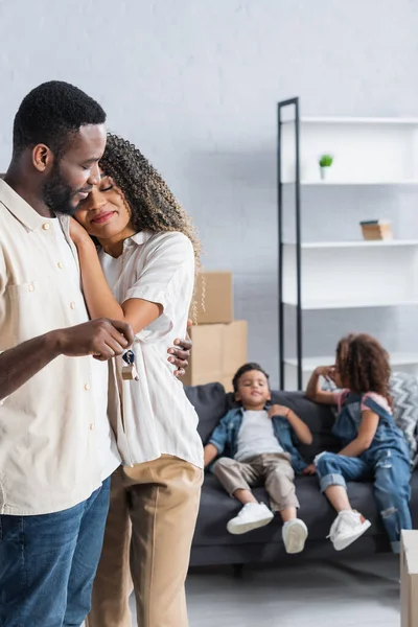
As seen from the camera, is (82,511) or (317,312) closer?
(82,511)

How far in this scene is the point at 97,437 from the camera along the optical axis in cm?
162

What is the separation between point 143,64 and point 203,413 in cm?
230

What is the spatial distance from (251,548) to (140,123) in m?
2.73

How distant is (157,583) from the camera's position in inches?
73.4

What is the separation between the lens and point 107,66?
16.2 ft

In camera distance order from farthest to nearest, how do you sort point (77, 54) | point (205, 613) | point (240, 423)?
point (77, 54), point (240, 423), point (205, 613)

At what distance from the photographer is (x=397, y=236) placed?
555 cm

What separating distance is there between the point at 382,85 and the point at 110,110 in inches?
67.0

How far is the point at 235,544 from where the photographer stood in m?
3.14

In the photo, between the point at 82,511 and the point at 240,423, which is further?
the point at 240,423

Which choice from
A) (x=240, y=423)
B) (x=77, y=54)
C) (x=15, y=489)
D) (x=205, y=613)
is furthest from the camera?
(x=77, y=54)

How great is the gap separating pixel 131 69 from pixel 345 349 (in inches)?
88.4

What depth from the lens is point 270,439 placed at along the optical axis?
355cm

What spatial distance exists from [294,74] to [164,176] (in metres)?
0.99

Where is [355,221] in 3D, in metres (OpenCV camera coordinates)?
(0.89, -0.56, 5.46)

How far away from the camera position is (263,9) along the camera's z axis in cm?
519

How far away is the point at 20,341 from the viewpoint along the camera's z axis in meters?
1.39

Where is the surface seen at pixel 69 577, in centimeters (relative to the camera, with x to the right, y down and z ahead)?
(-25, 48, 163)

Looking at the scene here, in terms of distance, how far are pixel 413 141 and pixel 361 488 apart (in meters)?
2.69

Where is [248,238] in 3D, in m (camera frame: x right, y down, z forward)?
(0.23, -0.44, 5.28)

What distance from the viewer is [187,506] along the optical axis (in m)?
1.86

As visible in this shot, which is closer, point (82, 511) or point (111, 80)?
point (82, 511)
